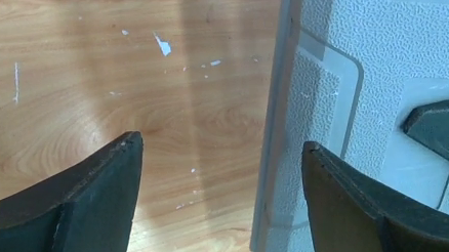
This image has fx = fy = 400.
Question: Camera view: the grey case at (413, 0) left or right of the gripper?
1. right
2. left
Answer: 1.

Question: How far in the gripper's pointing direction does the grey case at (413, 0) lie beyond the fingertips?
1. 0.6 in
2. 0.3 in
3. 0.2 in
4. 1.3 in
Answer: 4.

